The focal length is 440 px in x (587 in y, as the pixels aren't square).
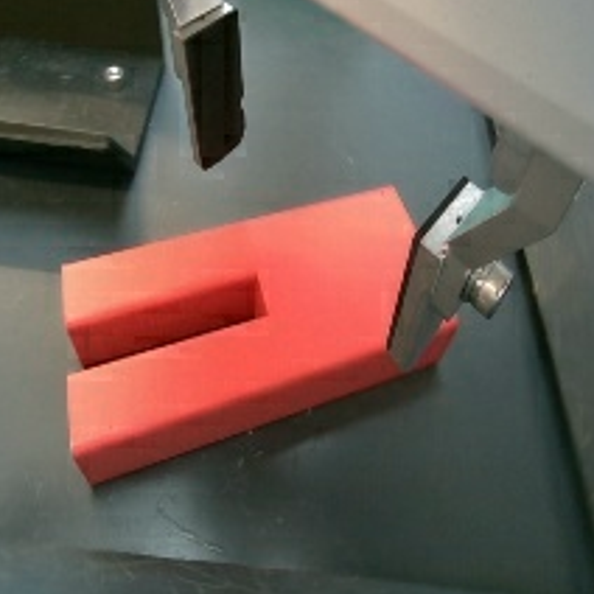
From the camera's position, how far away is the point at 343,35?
31.5 cm

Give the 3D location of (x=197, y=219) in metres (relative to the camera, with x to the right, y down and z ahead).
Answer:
(-0.051, -0.029, 0.222)

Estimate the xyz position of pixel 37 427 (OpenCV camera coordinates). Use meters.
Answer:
(-0.101, 0.038, 0.165)

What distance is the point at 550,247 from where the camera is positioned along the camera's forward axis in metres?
0.21

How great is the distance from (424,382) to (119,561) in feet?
0.43

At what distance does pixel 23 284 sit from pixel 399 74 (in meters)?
0.25

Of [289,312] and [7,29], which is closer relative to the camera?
[289,312]

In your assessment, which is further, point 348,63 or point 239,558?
point 348,63

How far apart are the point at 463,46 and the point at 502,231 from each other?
43 millimetres

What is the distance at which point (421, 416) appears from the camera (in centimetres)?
18.6

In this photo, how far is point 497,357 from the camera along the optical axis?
0.20 metres

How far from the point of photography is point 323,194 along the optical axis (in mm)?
240

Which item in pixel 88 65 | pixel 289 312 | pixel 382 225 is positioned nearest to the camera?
pixel 289 312

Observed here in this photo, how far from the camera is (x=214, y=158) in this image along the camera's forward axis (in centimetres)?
16.7

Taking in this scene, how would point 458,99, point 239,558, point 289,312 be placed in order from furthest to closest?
point 458,99
point 289,312
point 239,558

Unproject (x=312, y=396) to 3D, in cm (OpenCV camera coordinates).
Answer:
(0.6, 3.0, 17.3)

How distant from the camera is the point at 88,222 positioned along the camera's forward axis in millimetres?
214

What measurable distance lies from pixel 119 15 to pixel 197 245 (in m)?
0.14

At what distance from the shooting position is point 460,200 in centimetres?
11.7

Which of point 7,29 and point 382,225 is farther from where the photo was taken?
point 7,29

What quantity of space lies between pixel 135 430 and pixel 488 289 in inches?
4.47

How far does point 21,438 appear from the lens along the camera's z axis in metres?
0.16
